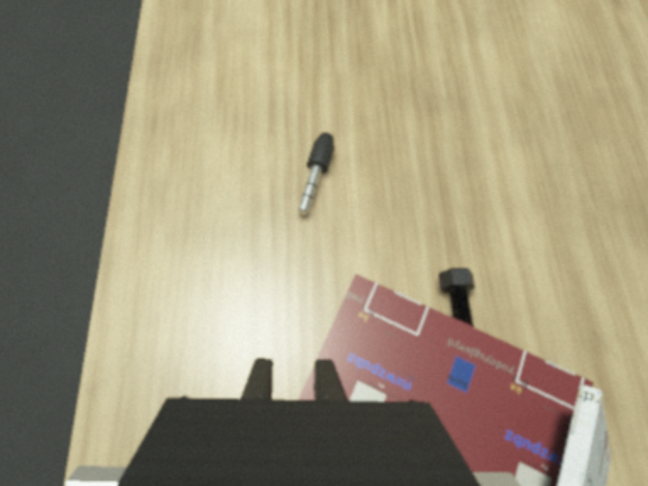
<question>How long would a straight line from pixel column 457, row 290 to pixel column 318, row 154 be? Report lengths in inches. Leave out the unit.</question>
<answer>4.1</answer>
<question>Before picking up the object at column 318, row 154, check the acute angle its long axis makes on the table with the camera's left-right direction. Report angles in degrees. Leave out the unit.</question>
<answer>75</answer>
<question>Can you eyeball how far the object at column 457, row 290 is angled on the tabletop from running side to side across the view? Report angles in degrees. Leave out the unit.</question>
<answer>88</answer>
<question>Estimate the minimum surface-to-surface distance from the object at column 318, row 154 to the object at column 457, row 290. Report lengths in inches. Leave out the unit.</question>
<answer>2.9</answer>
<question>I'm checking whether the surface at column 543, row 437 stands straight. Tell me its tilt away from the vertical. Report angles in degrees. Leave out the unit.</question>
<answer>90</answer>
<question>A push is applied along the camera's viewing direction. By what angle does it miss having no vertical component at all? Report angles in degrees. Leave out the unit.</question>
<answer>68</answer>
